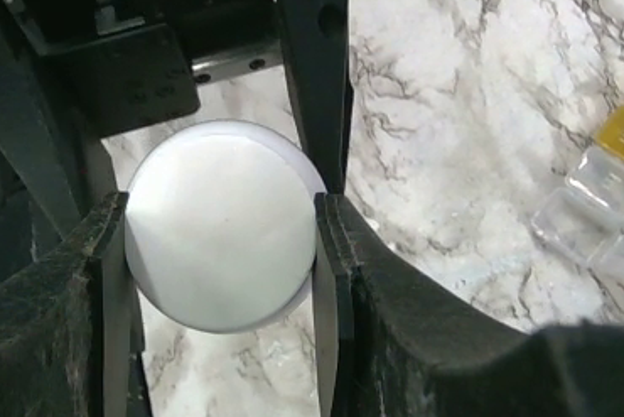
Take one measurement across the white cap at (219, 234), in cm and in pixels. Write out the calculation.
Physical size: about 4.1 cm
Opposite edges: (206, 329), (236, 122)
Apparent size = sqrt((236 - 206)^2 + (329 - 122)^2) = 209 px
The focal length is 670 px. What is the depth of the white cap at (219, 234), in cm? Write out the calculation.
Depth = focal length * physical size / apparent size = 670 * 4.1 / 209 = 13.1 cm
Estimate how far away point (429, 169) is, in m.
0.412
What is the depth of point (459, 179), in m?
0.403
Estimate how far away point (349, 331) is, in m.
0.080
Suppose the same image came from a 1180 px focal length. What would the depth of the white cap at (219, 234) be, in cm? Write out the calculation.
Depth = focal length * physical size / apparent size = 1180 * 4.1 / 209 = 23.1 cm
